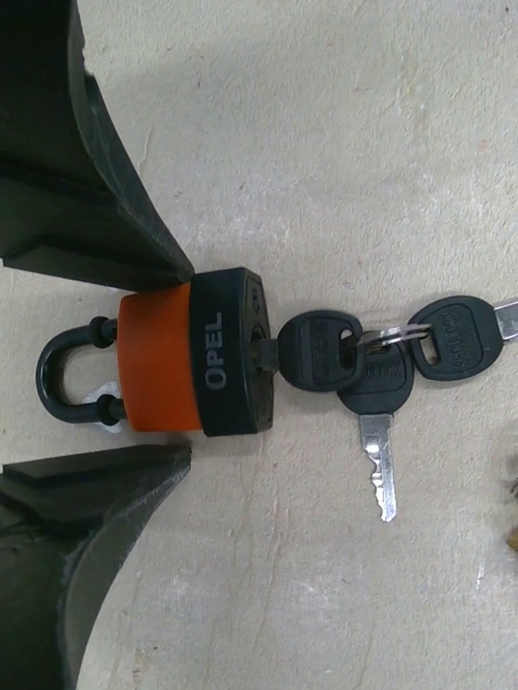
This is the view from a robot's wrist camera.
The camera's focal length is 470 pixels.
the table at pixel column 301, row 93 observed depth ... 5.9 in
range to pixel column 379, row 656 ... 5.0 in
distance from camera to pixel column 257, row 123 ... 6.0 in
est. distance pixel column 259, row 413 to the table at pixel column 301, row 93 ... 3.9 in
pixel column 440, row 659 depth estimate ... 4.8 in
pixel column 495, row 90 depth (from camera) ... 5.3 in
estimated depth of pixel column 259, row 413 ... 5.1 in
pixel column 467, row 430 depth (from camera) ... 5.0 in
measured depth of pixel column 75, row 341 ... 6.2 in
